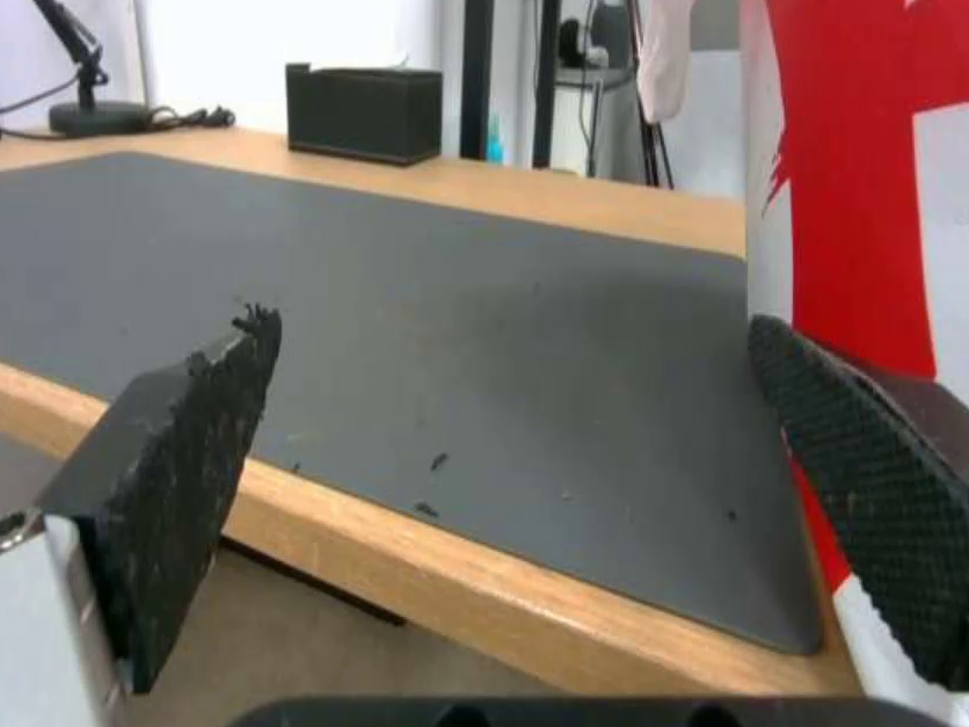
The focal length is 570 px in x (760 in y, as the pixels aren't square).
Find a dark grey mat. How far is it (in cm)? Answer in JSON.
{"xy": [378, 306], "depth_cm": 41.2}
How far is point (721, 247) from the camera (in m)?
0.572
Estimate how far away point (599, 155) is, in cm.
229.0
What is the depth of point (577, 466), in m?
0.271
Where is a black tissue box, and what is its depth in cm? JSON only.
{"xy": [362, 111], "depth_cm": 80.1}
